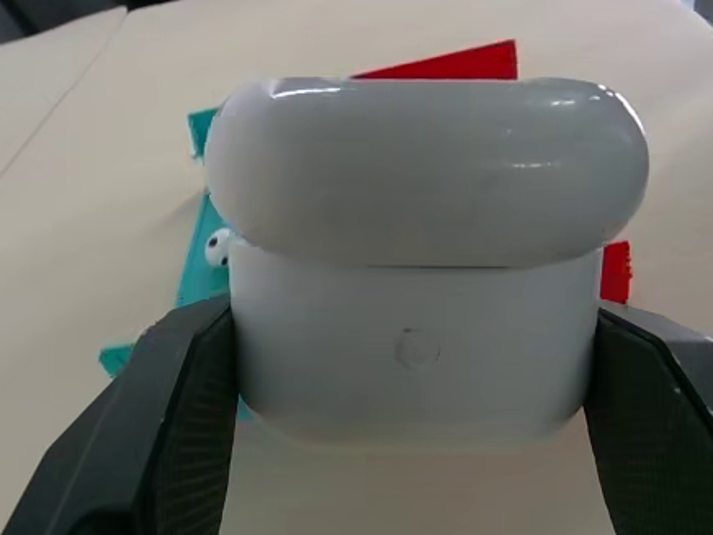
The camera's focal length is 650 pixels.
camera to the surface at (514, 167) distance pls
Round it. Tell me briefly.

Maybe 0.07 m.

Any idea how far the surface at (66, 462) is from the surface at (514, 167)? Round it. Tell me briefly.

~0.06 m

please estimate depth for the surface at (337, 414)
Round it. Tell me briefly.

0.09 m from the camera.

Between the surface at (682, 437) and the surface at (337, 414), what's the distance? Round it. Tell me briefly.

0.04 m

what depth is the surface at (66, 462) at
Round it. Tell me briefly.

Approximately 0.06 m.

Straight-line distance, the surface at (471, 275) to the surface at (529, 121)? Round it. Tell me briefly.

About 0.02 m, straight-line.

